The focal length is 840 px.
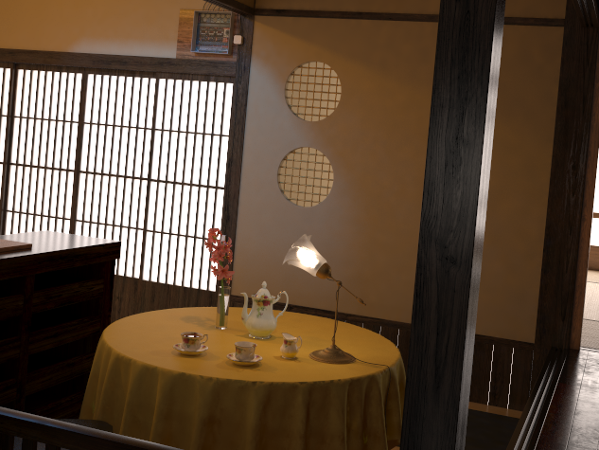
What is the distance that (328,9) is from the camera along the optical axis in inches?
224

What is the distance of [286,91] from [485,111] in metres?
4.44

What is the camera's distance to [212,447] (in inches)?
125

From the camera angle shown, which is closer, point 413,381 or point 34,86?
point 413,381

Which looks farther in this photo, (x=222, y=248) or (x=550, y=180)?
(x=550, y=180)

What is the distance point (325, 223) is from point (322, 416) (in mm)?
2660

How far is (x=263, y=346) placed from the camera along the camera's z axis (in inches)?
145

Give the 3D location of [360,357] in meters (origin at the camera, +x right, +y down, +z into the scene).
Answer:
(0.26, 0.56, 3.62)

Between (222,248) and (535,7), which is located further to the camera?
(535,7)

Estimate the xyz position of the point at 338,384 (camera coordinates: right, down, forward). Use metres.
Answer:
(0.15, 0.60, 3.26)

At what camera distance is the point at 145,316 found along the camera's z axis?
405cm

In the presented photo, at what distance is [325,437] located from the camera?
3260mm

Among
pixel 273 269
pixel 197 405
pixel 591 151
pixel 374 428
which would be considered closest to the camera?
pixel 197 405

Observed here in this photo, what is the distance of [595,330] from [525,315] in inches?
34.6

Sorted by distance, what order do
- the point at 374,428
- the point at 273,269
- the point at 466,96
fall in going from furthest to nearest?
the point at 273,269, the point at 374,428, the point at 466,96

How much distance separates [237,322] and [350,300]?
5.91 ft

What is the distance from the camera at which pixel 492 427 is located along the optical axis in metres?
5.01

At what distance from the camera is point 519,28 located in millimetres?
5225

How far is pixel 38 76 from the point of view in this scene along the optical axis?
21.9ft

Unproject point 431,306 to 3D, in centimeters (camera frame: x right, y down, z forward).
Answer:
(25, 15, 158)

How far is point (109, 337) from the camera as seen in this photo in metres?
3.62

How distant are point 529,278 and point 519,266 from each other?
0.09 m

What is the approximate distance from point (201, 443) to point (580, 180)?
122 inches
